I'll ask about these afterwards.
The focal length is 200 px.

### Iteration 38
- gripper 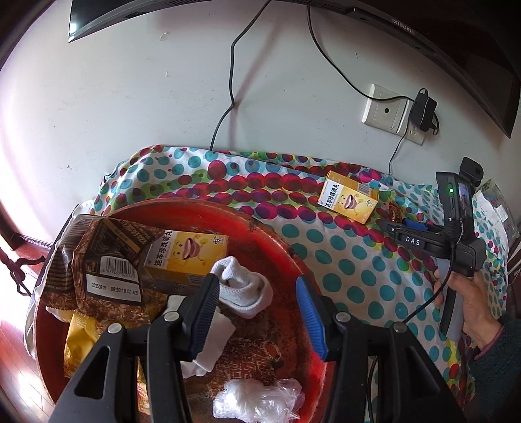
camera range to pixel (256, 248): 23.2cm
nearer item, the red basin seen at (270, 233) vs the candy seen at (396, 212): the red basin
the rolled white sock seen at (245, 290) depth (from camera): 14.5cm
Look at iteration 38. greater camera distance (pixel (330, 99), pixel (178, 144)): pixel (178, 144)

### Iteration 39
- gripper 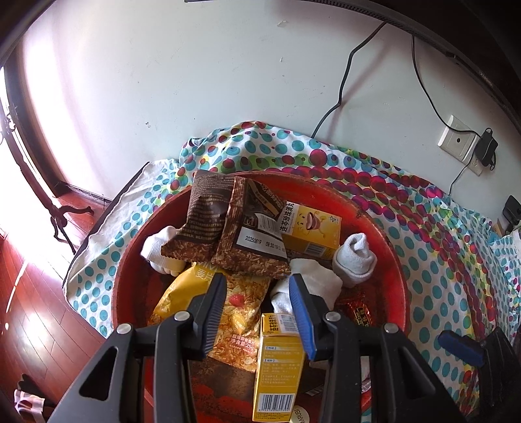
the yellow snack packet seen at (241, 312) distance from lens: 16.9cm
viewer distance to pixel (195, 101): 39.3cm
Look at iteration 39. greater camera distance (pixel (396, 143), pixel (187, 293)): pixel (396, 143)
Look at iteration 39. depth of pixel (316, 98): 32.1cm
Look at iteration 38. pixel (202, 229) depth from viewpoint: 25.6cm
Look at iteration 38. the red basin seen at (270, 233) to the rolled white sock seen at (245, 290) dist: 8.1cm
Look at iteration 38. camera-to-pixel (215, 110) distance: 31.4cm
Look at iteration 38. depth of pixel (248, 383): 12.4cm
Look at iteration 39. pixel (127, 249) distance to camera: 19.1cm
